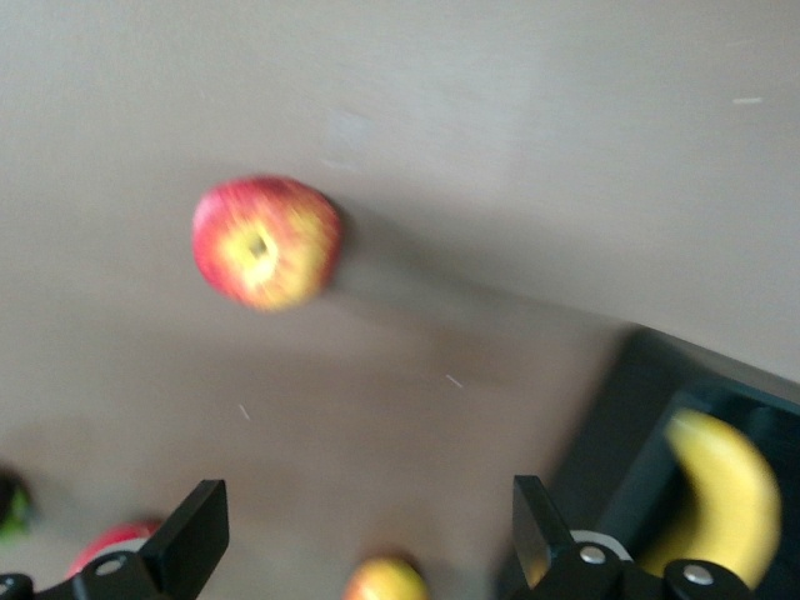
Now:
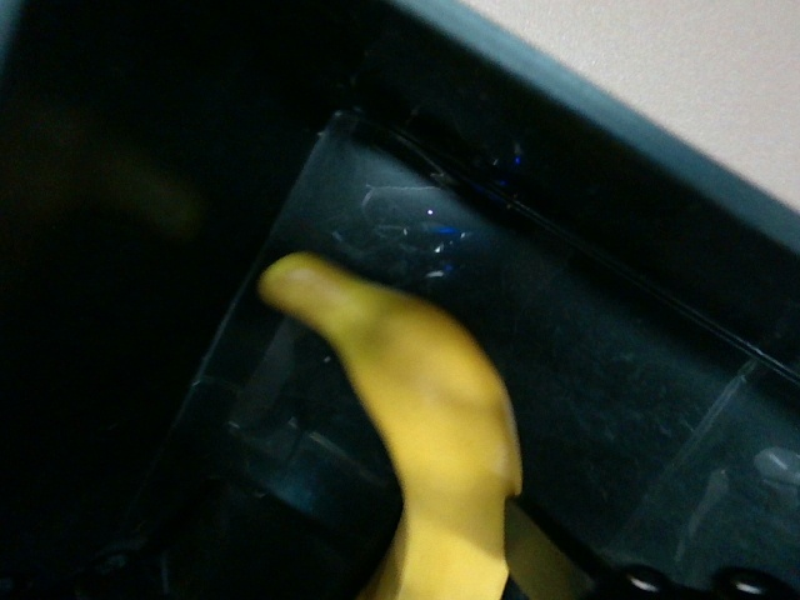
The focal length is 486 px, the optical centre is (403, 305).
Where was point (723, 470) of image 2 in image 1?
out of view
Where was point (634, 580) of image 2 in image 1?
on the gripper
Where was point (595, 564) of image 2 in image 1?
on the gripper
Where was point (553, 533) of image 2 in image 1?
on the gripper
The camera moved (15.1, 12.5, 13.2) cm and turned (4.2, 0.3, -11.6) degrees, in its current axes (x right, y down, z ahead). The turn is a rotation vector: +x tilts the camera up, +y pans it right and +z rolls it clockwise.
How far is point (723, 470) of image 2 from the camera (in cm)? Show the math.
In image 1: out of view, so can't triangulate
Estimated depth ≈ 15.9 cm
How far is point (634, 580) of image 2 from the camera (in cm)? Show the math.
In image 1: it moves with the camera, so can't triangulate
Estimated depth ≈ 10.1 cm
